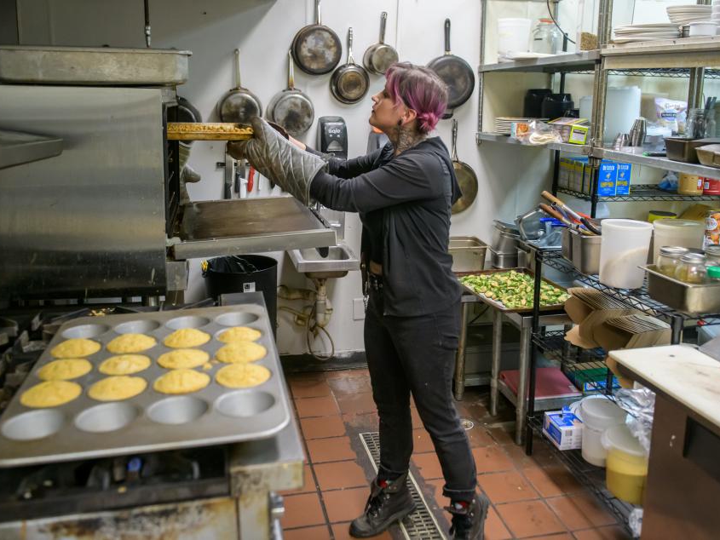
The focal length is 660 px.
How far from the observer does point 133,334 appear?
175cm

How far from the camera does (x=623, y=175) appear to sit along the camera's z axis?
11.2 feet

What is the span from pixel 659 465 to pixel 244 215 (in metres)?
1.64

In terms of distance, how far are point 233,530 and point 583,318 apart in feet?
6.79

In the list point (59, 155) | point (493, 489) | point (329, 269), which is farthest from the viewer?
point (329, 269)

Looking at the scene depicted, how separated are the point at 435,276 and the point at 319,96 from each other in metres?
1.83

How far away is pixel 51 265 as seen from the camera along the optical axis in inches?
77.7

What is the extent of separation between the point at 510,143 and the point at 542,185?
19.9 inches

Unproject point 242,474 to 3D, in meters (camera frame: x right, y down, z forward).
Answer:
(-0.22, 0.39, 1.25)

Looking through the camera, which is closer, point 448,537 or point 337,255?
point 448,537

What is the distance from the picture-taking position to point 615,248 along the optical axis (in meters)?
2.57

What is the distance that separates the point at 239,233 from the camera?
6.95ft

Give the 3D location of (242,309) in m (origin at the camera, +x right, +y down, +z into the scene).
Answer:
(-0.35, 0.12, 1.95)

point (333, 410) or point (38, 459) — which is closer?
point (38, 459)

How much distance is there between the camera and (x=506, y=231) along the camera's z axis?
3.89m

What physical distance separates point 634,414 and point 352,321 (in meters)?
1.98

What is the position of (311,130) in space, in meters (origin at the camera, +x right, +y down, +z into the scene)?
(-0.28, -0.80, 3.81)

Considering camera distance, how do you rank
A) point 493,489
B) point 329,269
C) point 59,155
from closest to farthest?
point 59,155 < point 493,489 < point 329,269

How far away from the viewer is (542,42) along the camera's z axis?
3560 millimetres

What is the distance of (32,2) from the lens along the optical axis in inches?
129

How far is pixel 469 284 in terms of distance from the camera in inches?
140

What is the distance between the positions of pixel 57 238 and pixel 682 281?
78.7 inches

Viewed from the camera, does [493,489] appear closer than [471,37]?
Yes
